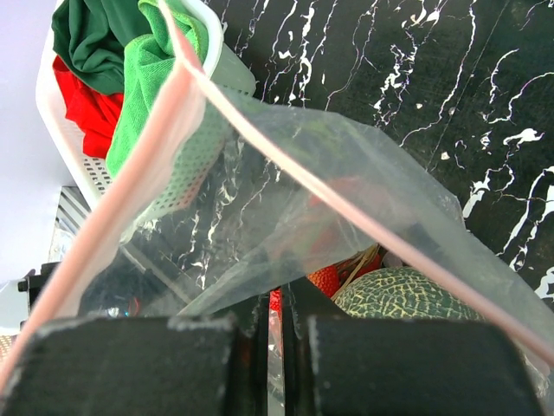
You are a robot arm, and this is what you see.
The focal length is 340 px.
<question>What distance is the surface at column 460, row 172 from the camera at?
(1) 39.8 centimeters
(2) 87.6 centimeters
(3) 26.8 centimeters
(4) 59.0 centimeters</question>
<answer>3</answer>
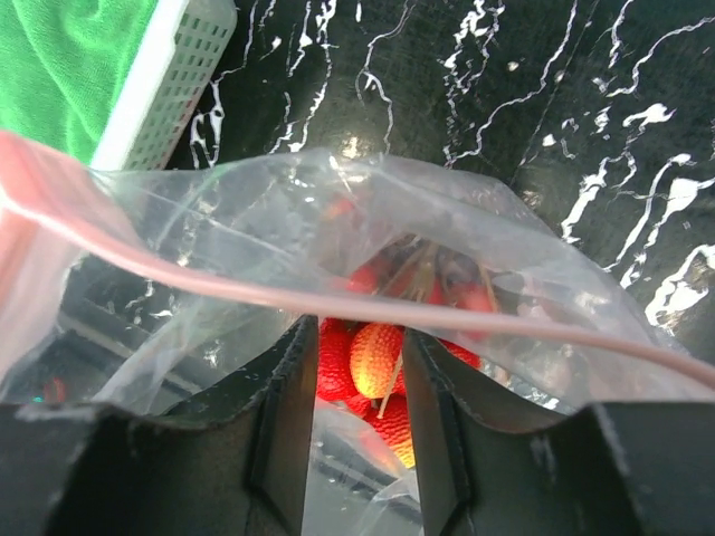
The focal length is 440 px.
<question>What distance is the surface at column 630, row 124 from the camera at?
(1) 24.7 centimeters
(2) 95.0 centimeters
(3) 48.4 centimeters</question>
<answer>1</answer>
